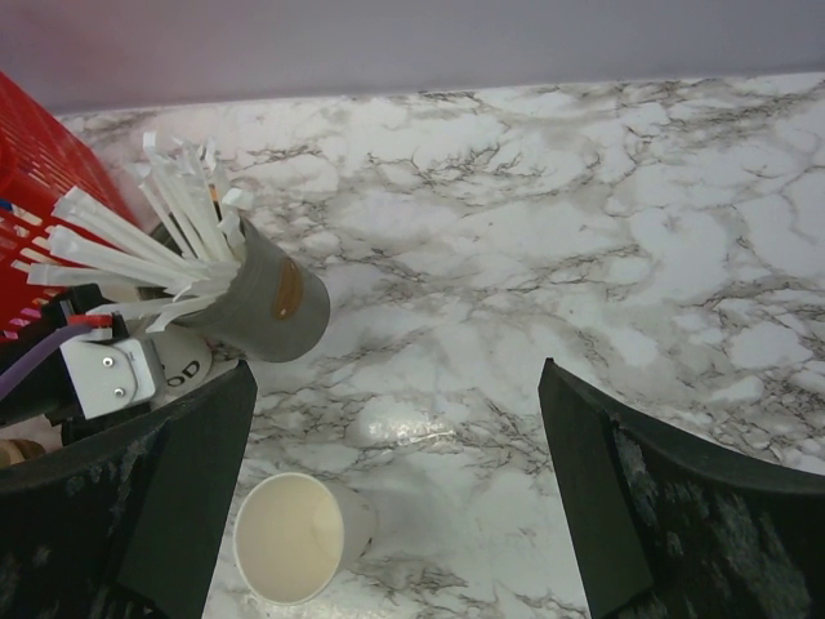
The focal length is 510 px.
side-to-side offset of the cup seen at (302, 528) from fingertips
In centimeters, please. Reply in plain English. 9.9 cm to the left, roughly.
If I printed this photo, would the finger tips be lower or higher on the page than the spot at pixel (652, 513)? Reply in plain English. The finger tips are higher in the photo.
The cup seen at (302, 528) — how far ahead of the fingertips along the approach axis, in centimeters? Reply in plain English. Roughly 6.7 cm ahead of the tips.
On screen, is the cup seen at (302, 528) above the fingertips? No.
